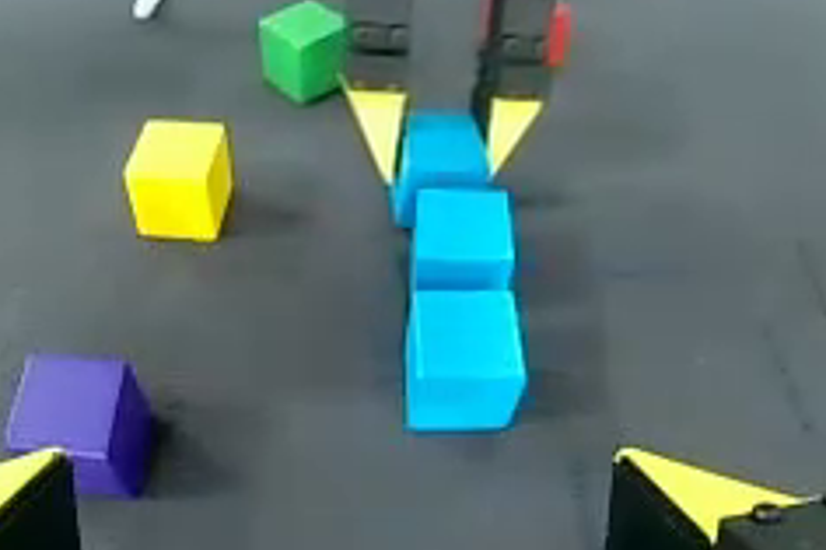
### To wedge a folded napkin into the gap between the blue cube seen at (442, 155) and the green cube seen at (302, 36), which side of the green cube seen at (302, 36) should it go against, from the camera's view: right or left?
Right

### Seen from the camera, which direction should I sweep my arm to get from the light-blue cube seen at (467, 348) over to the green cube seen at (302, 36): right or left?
Left

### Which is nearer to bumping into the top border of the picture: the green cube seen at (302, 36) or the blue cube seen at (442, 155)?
The green cube

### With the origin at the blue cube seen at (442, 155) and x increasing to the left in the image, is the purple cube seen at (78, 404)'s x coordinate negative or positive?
Positive

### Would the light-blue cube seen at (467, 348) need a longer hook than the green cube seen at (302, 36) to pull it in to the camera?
No

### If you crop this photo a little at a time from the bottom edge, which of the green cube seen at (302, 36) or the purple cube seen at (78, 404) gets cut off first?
The purple cube

